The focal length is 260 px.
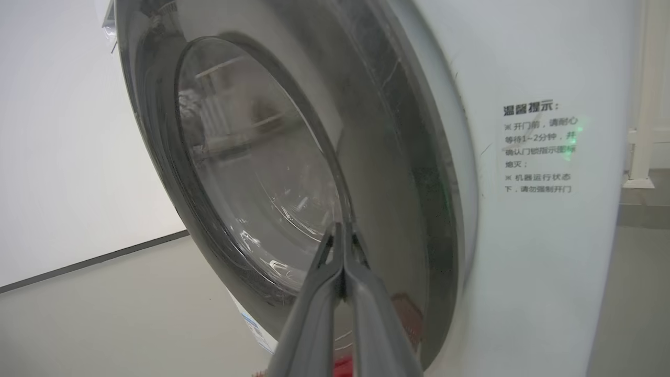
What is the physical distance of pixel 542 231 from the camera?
0.426ft

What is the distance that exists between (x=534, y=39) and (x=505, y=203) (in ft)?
0.255

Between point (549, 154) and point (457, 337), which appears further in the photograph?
point (457, 337)

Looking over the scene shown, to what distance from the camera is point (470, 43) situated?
115mm

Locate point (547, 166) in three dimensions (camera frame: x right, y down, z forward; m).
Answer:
(0.099, -0.010, 0.117)

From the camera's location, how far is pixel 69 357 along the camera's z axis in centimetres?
76.1

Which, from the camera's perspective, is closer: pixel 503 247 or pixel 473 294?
pixel 503 247

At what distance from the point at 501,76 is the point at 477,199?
0.216 ft

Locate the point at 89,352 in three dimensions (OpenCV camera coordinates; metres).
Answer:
(-0.788, 0.524, 0.775)

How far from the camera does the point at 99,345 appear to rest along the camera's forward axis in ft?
2.593

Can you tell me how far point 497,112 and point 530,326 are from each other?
135 mm

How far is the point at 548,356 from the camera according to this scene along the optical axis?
0.156 m

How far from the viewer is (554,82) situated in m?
0.103

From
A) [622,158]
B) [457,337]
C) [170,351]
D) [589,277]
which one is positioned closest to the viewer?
[622,158]

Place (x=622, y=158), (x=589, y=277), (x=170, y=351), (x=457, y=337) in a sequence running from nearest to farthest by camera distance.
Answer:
(x=622, y=158) < (x=589, y=277) < (x=457, y=337) < (x=170, y=351)

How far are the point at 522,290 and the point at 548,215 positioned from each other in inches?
2.12

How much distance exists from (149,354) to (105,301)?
0.460 meters

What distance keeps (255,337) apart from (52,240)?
3.577 feet

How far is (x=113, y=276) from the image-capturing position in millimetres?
1065

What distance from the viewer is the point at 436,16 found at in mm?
118

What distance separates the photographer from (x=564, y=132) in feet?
0.354

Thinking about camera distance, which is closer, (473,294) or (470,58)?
(470,58)

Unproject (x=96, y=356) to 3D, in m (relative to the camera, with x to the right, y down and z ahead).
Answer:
(-0.745, 0.523, 0.755)
